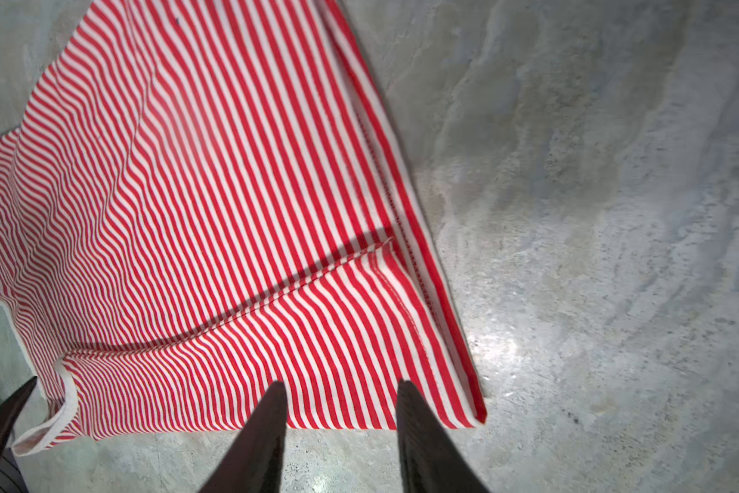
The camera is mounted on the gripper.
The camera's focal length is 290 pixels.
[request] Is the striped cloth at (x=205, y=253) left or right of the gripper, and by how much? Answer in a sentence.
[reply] The side offset from the fingertips to the striped cloth works out to 9.5 centimeters left.
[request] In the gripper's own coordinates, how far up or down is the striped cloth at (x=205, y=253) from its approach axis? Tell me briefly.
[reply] It's 2.2 centimeters down in the gripper's frame.
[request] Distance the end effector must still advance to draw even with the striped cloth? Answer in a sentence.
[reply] To be level with the striped cloth, the gripper must still advance 12.2 centimeters.
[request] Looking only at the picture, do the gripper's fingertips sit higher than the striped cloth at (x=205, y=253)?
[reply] No.
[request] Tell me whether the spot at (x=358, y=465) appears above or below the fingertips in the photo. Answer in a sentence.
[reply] The spot at (x=358, y=465) appears below the fingertips in the photo.
